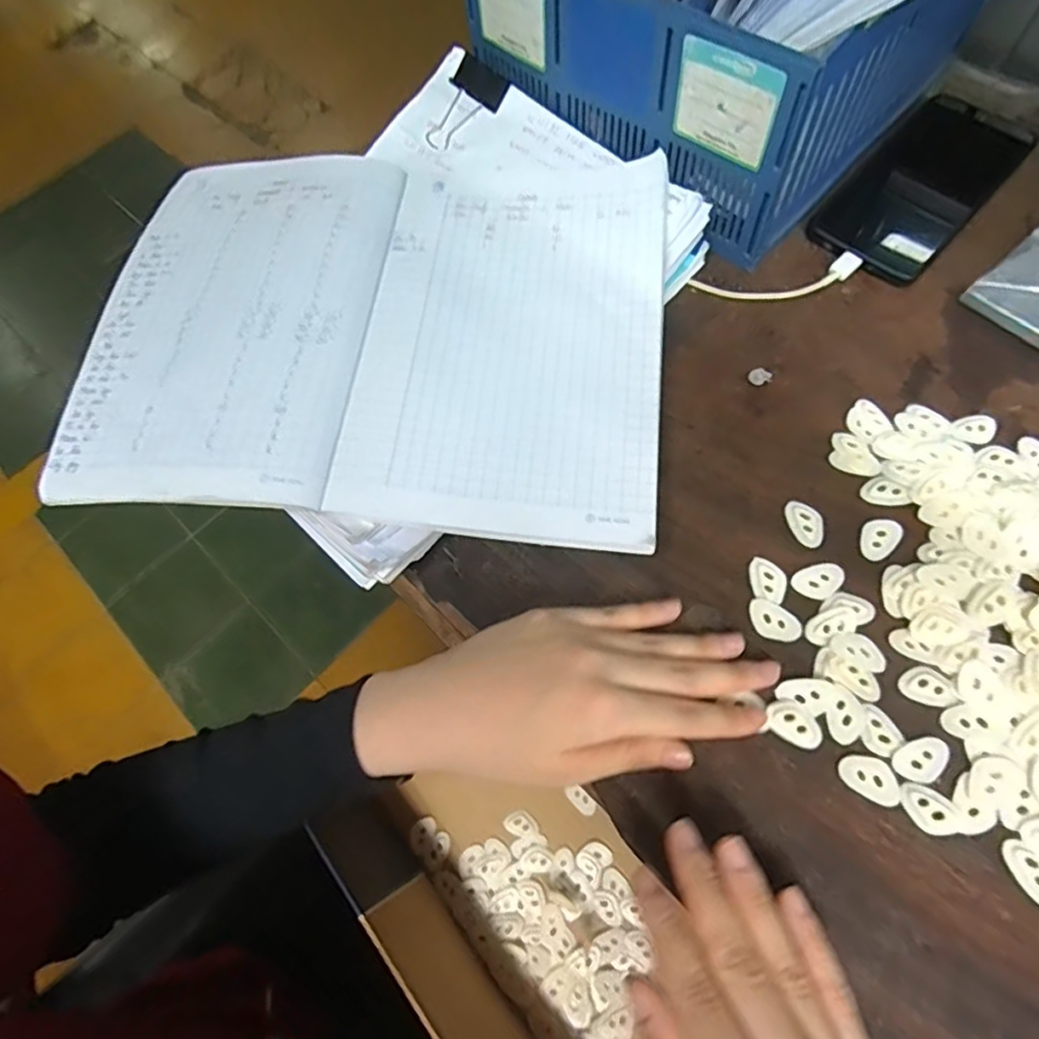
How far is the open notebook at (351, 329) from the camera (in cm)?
36.8
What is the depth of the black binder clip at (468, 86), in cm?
42.8
